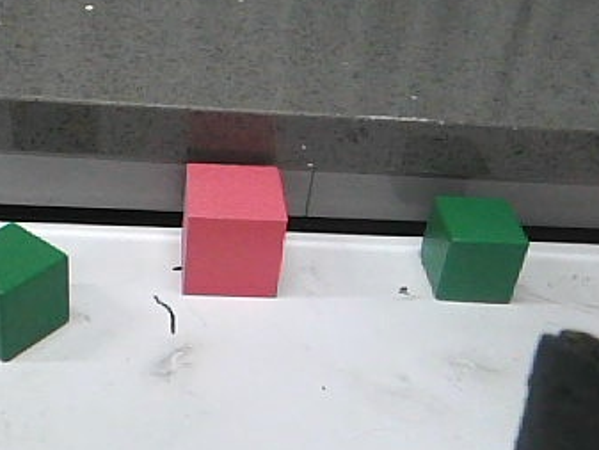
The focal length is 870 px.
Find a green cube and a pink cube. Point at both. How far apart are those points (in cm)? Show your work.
Green cube: pixel (9, 278), depth ≈ 46.6 cm
Pink cube: pixel (233, 225), depth ≈ 50.9 cm
Difference across the image ≈ 12.3 cm
Depth difference = 50.9 - 46.6 = 4.3 cm
Distance = √(difference across the image² + depth difference²) = √(12.3² + 4.3²) = 13.0 cm
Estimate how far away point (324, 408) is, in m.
0.471
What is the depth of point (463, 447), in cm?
45.6
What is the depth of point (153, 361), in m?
0.489
